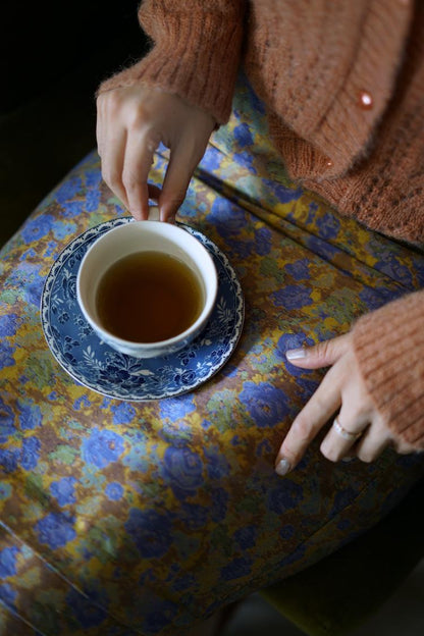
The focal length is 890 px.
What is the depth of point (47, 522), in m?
0.594
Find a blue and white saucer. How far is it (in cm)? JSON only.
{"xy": [122, 366], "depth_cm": 61.5}
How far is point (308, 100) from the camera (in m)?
0.591
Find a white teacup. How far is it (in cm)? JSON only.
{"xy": [139, 244], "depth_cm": 63.5}
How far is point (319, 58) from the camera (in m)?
0.570
